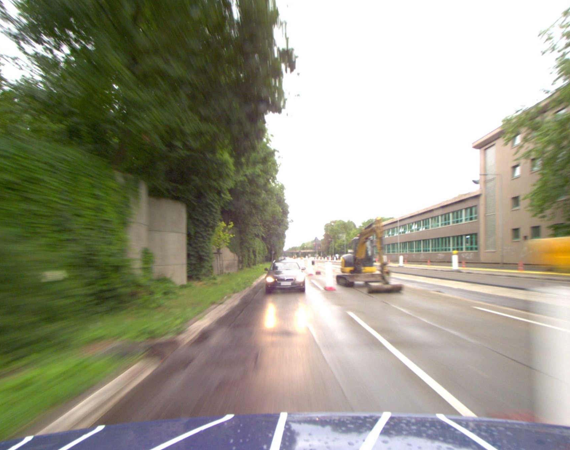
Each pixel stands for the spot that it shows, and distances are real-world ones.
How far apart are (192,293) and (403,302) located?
26.2ft

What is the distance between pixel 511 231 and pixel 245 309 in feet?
127

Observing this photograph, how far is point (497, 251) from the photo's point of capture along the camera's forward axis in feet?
126

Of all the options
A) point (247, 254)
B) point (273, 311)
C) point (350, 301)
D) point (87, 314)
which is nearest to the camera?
point (87, 314)

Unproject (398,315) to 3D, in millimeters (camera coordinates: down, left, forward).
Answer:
(2491, -3094, 8110)

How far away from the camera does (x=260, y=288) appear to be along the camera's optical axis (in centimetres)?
1598

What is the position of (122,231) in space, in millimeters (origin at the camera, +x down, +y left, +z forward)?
(231, 4751, 8948)

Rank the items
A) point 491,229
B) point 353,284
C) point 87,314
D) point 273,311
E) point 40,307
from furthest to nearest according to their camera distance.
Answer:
point 491,229 > point 353,284 > point 273,311 > point 87,314 > point 40,307

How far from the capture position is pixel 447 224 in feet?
175

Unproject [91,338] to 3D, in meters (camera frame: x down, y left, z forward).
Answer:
(2.20, 3.74, 5.65)

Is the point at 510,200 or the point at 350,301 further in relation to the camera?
the point at 510,200

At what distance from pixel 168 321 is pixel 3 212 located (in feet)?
14.2

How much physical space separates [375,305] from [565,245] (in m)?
30.7

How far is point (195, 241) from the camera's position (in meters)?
17.2

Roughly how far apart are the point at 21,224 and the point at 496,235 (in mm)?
46161

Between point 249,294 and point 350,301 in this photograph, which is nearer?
point 350,301

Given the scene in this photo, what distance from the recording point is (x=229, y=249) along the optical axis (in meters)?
27.3

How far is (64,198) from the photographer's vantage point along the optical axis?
765 cm

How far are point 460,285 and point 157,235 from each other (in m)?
14.5

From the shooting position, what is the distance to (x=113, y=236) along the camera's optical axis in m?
8.32

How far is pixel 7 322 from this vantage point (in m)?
4.42

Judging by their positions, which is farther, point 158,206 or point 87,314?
point 158,206

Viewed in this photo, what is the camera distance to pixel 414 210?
64717 millimetres
